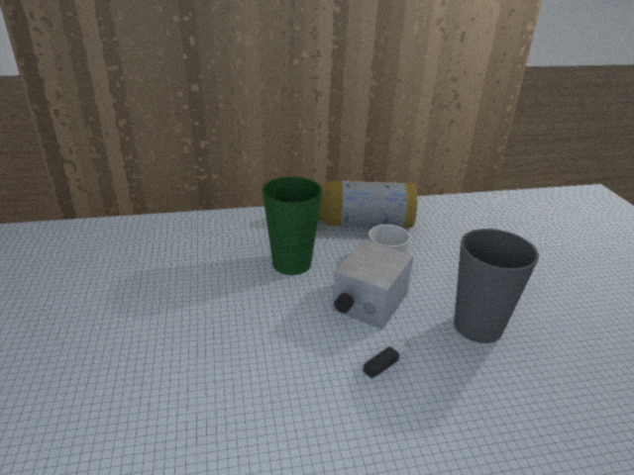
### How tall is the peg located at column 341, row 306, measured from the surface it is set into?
1.3 cm.

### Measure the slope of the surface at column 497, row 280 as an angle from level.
84°.

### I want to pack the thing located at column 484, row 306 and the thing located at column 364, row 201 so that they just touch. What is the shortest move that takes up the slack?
16.8 cm.

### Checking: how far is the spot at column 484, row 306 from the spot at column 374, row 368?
13.3 cm.

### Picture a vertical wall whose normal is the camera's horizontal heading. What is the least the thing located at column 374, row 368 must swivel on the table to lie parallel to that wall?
41°.

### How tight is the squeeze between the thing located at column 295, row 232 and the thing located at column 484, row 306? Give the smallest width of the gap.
17.2 cm.

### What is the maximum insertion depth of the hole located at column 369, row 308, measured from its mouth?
1.0 cm.

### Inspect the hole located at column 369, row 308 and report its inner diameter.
1.6 cm.

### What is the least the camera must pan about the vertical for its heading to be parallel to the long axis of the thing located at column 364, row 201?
89°.

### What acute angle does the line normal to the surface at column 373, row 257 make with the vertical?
0°.

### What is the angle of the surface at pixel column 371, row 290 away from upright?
1°.

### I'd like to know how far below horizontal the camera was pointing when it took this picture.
32°.

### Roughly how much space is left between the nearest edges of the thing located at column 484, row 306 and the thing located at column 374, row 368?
7.3 cm.

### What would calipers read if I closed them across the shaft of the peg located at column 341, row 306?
2.0 cm.

